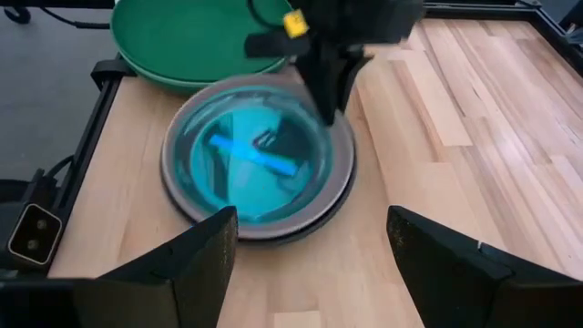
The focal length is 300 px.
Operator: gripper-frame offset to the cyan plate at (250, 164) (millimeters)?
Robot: left 49, down 47 and forward 182
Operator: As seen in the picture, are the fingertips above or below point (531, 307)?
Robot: above
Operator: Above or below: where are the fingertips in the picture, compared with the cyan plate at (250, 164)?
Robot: below
